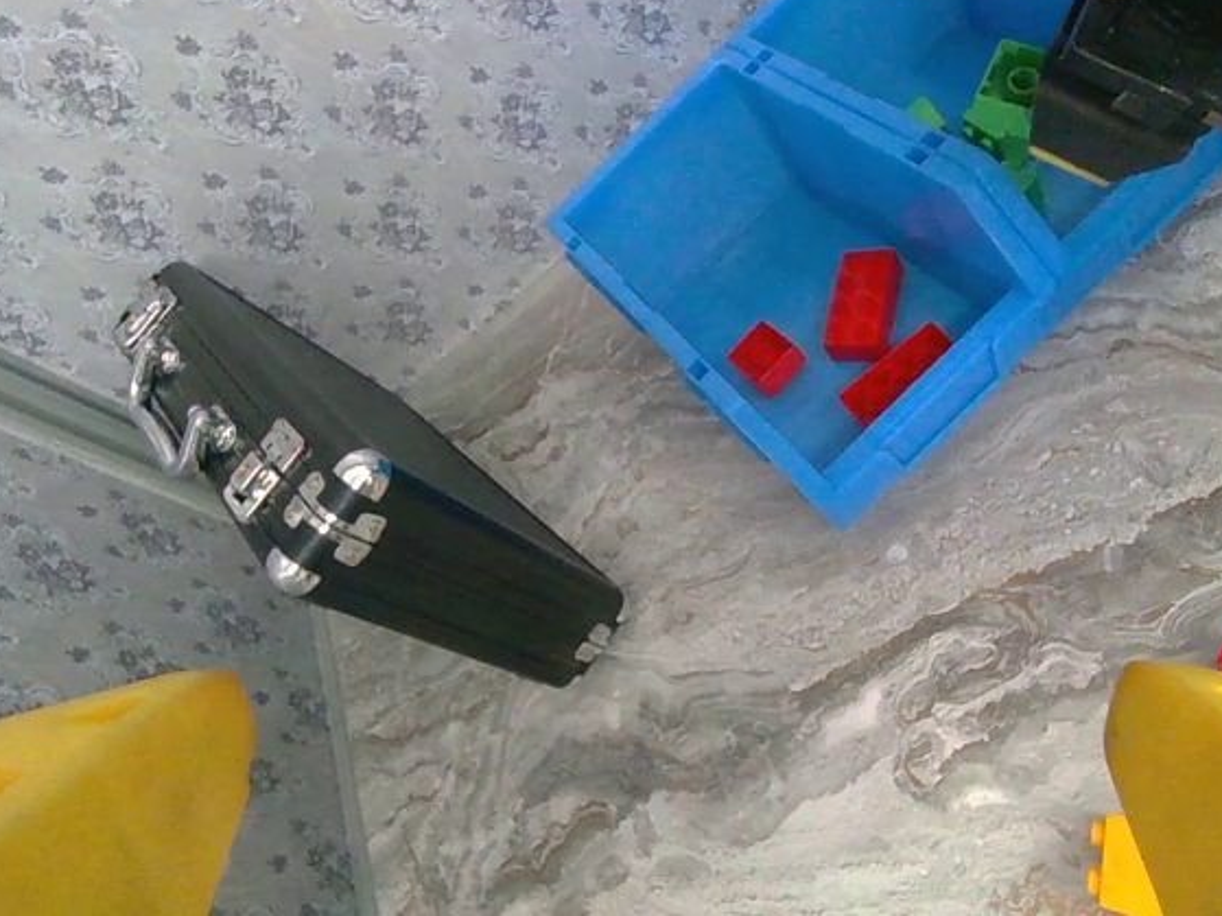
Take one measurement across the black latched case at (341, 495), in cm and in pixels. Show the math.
True size ≈ 32.1 cm
Endpoints: (129, 313), (562, 685)
Size in the image = √((562 − 129)² + (685 − 313)²) = 571 px
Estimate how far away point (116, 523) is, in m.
0.592
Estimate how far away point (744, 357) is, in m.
0.505
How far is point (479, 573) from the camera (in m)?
0.389
